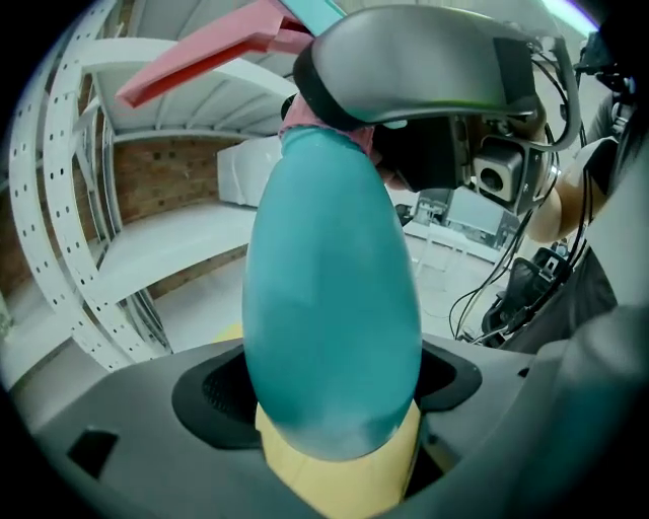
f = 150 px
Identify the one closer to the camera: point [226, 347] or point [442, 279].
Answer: point [226, 347]
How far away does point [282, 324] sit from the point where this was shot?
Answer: 2.1 inches
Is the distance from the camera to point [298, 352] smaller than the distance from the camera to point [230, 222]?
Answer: yep
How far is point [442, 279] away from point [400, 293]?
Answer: 112.5 inches
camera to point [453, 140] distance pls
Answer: 2.7 inches
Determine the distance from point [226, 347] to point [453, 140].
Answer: 7.4 inches
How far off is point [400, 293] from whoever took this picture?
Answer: 2.3 inches
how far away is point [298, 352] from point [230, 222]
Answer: 19.3 inches
